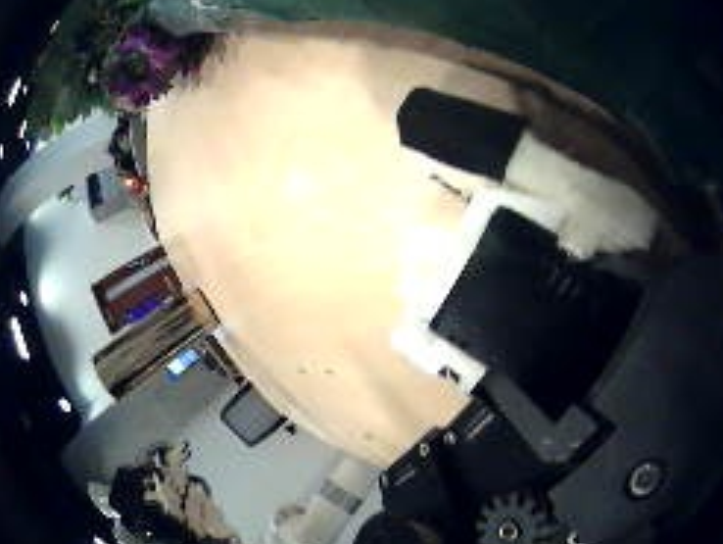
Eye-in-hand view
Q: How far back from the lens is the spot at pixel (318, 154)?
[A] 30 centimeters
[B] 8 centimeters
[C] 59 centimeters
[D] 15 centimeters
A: [B]
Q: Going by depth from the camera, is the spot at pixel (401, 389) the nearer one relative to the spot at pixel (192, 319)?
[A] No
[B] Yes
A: [B]
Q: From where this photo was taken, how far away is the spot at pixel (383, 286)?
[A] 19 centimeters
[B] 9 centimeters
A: [B]
